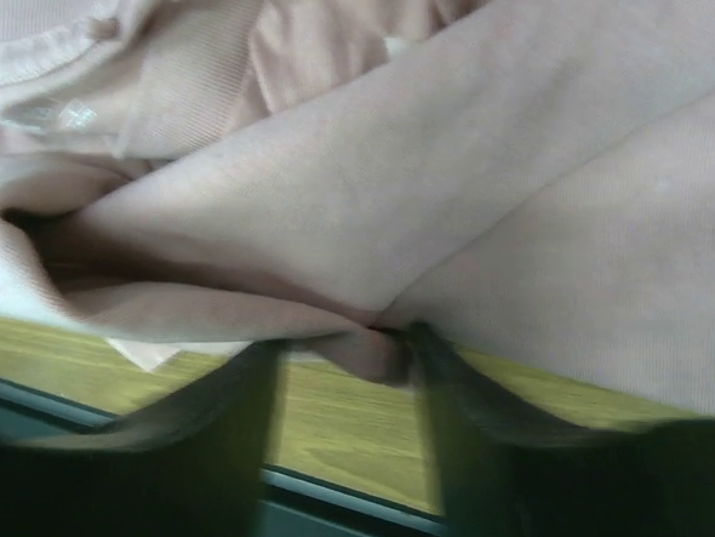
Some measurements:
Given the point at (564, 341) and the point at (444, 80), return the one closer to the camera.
point at (444, 80)
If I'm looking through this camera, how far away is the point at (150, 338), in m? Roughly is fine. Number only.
0.12
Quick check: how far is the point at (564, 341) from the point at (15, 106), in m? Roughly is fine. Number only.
0.16
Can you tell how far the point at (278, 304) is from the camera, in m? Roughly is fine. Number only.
0.13
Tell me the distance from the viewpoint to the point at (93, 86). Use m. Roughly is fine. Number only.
0.12
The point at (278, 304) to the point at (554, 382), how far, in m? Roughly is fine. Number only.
0.08
